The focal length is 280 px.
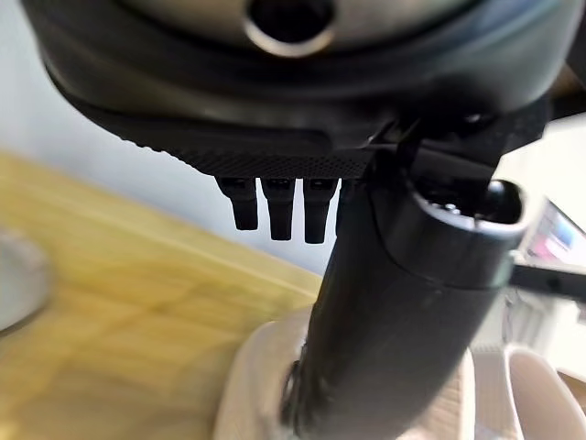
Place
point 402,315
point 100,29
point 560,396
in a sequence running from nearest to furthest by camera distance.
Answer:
point 100,29
point 402,315
point 560,396

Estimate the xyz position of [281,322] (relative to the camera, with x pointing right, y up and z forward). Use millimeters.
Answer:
(-15, -54, 165)

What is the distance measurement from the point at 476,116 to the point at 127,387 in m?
0.199

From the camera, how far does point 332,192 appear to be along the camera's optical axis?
0.429ft

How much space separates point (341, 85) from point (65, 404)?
185 millimetres

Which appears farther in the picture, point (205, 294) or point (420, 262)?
point (205, 294)

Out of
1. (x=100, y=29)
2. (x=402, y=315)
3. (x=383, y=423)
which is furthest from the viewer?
(x=383, y=423)

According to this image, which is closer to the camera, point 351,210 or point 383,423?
point 351,210

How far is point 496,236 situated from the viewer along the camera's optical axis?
0.051 meters

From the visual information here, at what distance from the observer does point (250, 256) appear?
26.1cm

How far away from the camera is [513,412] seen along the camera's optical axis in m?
0.154

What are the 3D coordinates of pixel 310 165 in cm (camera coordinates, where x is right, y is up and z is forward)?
(0.1, 1.8, 7.8)

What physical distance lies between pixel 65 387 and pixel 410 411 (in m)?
0.164

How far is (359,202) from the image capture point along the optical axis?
65 mm

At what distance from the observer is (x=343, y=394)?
0.283 ft

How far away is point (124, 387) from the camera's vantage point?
154 millimetres

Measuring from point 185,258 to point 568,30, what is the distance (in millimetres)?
247

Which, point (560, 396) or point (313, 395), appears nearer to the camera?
point (313, 395)

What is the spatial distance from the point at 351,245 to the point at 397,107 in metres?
0.032

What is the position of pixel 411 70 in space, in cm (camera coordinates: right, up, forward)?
(1.6, 2.5, 4.3)

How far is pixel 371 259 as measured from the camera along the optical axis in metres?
0.062

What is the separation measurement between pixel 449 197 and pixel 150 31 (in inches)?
2.31

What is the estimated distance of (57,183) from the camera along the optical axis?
0.201 meters
